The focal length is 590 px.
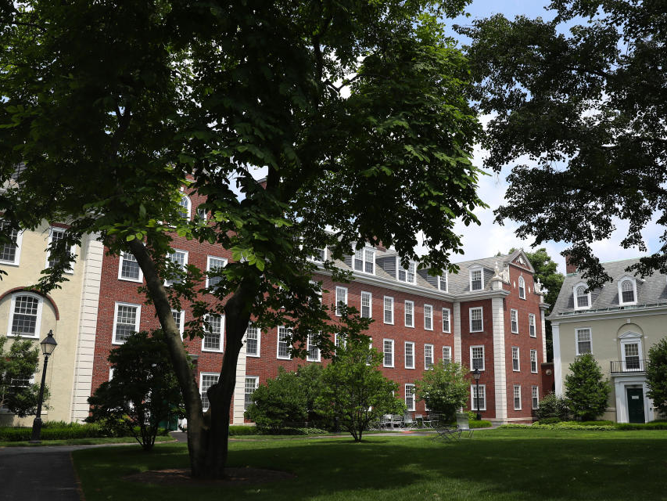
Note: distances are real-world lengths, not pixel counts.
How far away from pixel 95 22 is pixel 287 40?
378 centimetres

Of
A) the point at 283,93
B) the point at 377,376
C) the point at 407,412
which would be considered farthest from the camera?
the point at 407,412

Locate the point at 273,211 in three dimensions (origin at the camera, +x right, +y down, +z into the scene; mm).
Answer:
(-1044, -672, 10213)

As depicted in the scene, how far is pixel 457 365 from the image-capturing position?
1424 inches

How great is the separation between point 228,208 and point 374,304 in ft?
112

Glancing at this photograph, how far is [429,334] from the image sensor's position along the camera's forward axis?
4745cm

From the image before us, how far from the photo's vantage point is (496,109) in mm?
15576

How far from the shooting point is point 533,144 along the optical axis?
14.6 meters

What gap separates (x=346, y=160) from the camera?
14536 mm

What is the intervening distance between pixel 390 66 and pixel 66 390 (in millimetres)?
21836

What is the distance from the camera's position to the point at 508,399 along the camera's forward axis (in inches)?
1868

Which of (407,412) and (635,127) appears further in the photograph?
(407,412)

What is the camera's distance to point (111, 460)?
15789 millimetres

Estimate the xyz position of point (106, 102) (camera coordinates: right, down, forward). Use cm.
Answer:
(-400, -260, 1043)

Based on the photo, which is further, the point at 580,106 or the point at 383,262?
the point at 383,262

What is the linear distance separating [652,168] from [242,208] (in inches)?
435

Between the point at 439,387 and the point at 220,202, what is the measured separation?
2864 cm

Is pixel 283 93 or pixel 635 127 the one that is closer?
pixel 283 93

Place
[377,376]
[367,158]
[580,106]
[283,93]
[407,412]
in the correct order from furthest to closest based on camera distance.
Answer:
[407,412], [377,376], [580,106], [367,158], [283,93]

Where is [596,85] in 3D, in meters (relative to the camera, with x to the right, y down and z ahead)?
(6.53, -4.09, 14.50)

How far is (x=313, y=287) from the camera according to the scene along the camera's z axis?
1376 centimetres

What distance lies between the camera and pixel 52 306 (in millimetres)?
26966

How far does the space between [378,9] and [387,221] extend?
5.02 metres
